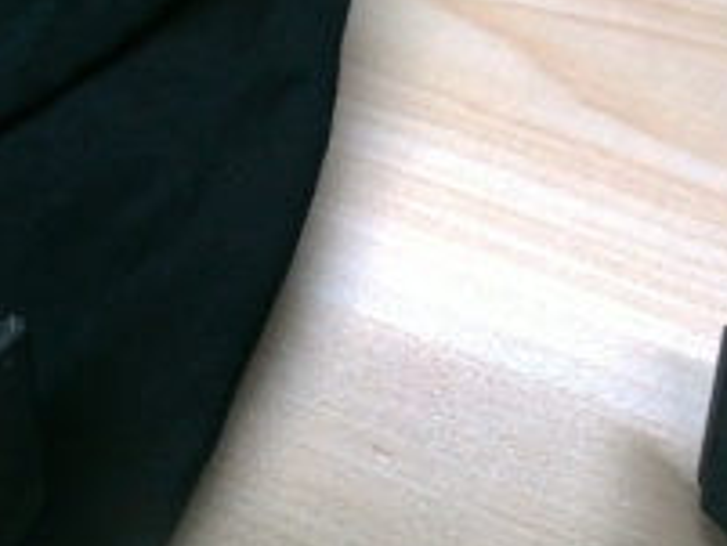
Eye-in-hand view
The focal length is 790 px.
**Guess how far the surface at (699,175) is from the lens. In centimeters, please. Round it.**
13 centimeters.

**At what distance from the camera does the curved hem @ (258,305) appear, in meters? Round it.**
0.10 meters.

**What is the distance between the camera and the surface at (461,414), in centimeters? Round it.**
11 centimeters.

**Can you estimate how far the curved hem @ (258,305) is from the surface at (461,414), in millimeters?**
33 millimeters.

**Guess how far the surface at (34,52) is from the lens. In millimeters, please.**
130 millimeters.

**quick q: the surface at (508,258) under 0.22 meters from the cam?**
Yes.

